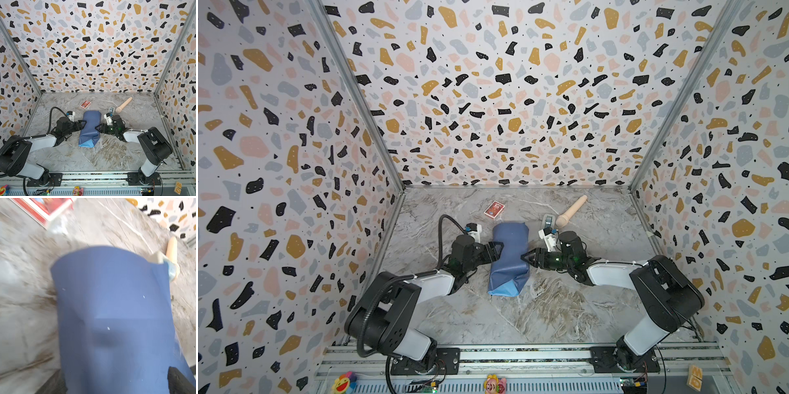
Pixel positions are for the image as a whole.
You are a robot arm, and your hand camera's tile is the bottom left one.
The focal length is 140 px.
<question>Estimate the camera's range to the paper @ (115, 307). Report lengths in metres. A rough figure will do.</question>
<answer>0.13 metres.</answer>
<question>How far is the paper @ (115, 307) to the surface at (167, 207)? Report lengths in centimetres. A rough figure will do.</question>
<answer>56 centimetres.</answer>
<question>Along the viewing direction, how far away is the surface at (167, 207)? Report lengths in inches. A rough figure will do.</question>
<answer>20 inches.</answer>
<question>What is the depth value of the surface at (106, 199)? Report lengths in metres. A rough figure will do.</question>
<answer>0.35 metres.</answer>
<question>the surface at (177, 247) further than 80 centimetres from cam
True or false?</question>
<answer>False.</answer>
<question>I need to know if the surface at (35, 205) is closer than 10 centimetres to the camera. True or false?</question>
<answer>False.</answer>
